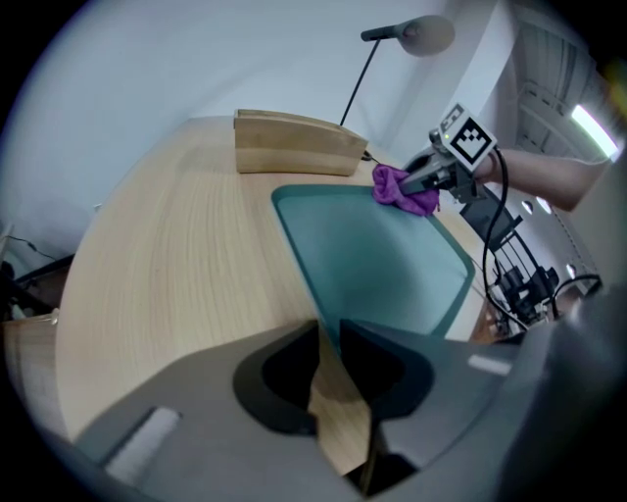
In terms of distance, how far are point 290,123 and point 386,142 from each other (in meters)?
1.113

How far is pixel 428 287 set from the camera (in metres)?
0.155

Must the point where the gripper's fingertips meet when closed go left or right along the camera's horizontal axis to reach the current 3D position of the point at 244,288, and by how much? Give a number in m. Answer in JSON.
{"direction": "left", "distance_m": 0.065}

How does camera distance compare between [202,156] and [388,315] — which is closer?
[388,315]

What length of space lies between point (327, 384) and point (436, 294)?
0.164 meters

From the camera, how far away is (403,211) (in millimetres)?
252

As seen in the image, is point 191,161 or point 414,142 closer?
point 191,161

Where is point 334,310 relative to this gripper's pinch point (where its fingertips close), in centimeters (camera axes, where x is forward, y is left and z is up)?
(0.7, -0.7, 0.4)

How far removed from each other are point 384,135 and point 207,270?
125.4 cm

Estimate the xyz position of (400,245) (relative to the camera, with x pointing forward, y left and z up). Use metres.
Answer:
(0.188, -0.116, 0.007)

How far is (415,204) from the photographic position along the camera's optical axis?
245 millimetres

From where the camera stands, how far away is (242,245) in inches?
5.11

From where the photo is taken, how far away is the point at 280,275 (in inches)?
4.88

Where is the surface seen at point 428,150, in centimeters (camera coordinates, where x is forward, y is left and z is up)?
(20.0, -20.5, 18.3)

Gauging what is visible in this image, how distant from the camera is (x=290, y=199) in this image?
0.193 metres

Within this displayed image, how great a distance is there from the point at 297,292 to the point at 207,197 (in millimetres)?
158

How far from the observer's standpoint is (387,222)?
0.214m

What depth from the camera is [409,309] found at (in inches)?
5.24

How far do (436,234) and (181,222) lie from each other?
0.390m

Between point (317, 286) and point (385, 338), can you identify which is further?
point (317, 286)

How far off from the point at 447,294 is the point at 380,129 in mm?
1121

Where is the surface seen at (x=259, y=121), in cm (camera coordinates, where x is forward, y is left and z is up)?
(14.9, 7.5, 17.0)

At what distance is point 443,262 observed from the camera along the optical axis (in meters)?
0.194

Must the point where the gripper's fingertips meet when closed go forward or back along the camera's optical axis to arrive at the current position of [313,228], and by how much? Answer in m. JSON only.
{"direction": "forward", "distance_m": 0.060}

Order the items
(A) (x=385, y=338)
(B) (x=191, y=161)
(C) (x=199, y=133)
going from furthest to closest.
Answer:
(C) (x=199, y=133), (B) (x=191, y=161), (A) (x=385, y=338)

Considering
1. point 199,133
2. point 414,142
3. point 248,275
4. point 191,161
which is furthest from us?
point 414,142

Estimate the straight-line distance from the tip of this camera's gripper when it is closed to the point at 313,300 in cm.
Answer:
1.7
